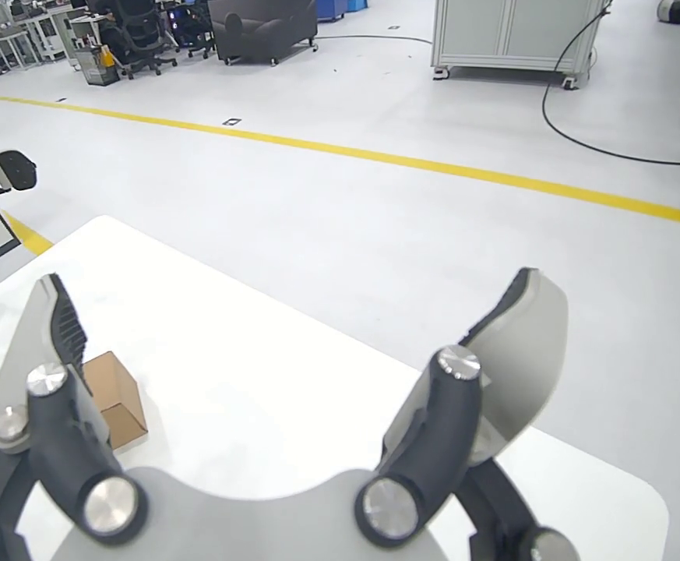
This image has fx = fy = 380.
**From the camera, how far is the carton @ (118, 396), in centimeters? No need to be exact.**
39

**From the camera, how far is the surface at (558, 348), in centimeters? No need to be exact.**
9

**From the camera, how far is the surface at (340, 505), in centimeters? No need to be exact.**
6

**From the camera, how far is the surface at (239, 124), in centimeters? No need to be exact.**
242

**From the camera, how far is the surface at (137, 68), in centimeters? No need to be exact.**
313

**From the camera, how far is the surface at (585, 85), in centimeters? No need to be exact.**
270

